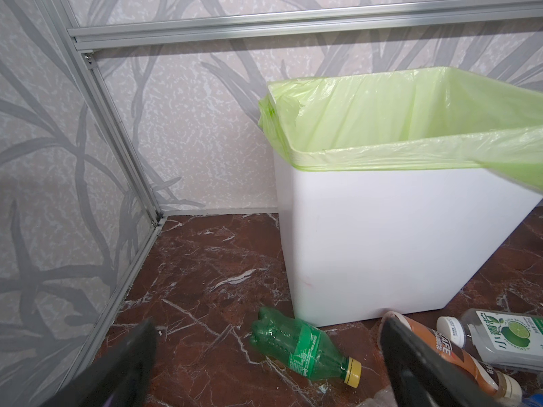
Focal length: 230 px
Operator: How far in front of the tool tip does the bin at <385, 239> sit along the gripper's pointing direction, ignoring sideways offset (inches)? Just the number.
Robot: 5.9
Operator: Side offset from my fingertips to the bin at <385, 239> (inches)?
Robot: right by 5.2
